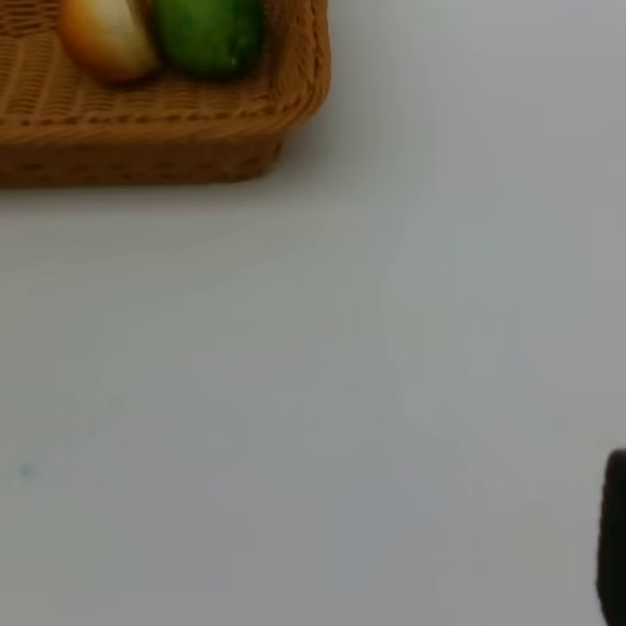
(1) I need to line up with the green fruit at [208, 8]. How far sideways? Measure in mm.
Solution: 14 millimeters to the left
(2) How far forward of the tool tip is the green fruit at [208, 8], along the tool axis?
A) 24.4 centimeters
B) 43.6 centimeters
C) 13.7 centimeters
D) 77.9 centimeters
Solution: B)
